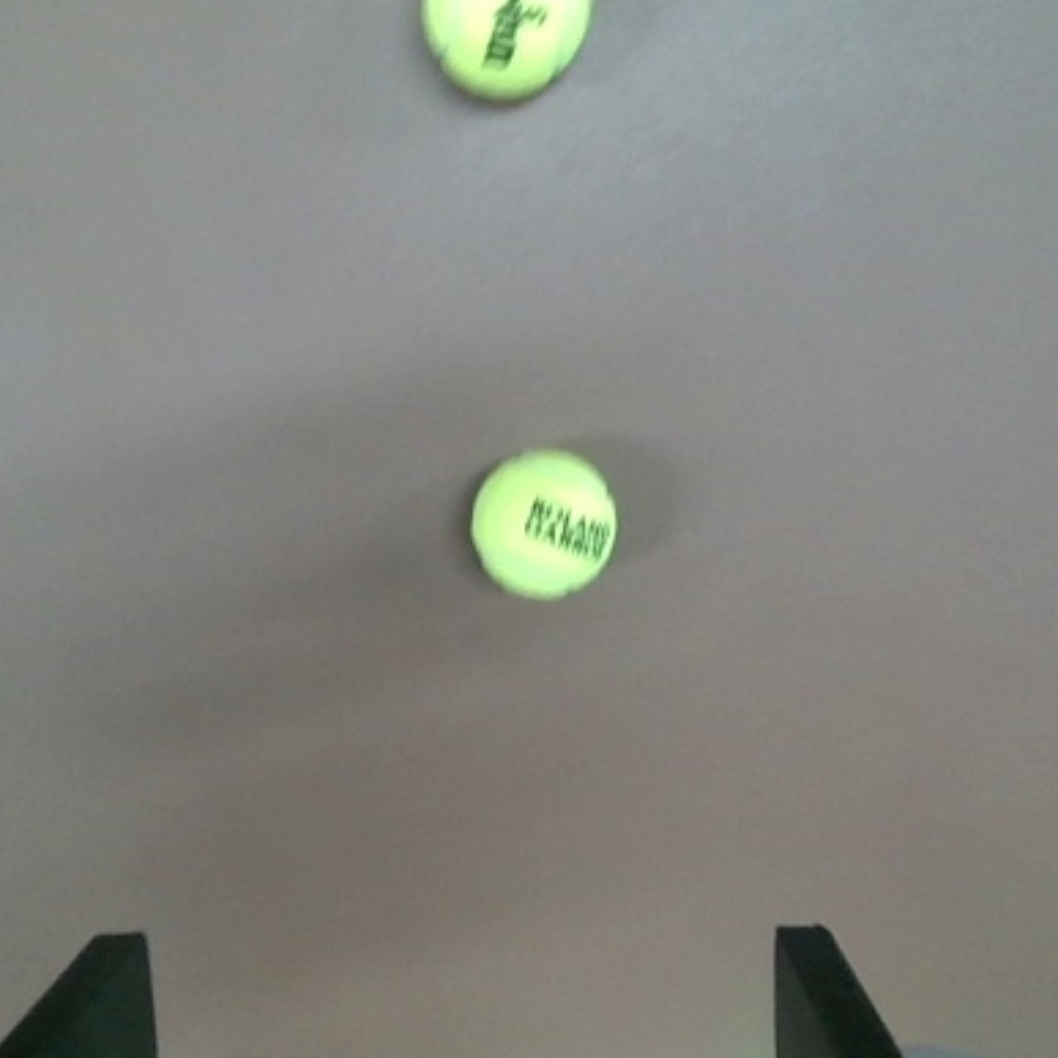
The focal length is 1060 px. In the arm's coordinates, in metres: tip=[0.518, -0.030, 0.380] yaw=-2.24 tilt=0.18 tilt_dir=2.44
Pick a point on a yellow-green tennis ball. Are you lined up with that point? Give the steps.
Yellow-green tennis ball: at (542, 509)
Going straight down, the gripper lands at: (506, 469)
Gap right in the image ≈ 0.017 m
Gap up in the image ≈ -0.016 m
Image right, in the arm's axes = (cos(yaw), sin(yaw)) = (cos(-2.24), sin(-2.24)) = (-0.620, -0.784)
Image up, in the arm's axes = (-sin(yaw), cos(yaw)) = (0.784, -0.620)
Move = gap right × image right + gap up × image up = 0.017 × (-0.620, -0.784) + (-0.016) × (0.784, -0.620) = (-0.023, -0.003) m
Goal = tip + move = (0.518, -0.030) + (-0.023, -0.003) = (0.495, -0.033) m
Distance to move = √((-0.023)² + (-0.003)²) = 0.023 m
Lined up (within 0.02 m)? 0.023 ≥ 0.02, so no
